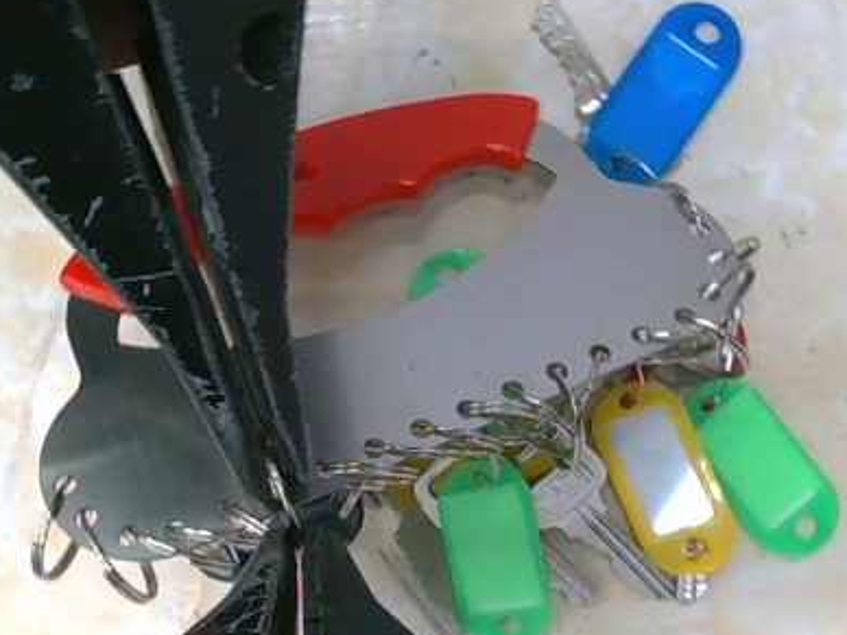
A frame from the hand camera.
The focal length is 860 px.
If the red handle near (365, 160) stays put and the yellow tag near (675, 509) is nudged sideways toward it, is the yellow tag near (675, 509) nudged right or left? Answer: Left
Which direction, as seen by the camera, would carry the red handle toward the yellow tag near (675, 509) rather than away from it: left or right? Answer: Right
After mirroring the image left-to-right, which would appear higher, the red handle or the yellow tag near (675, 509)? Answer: The red handle
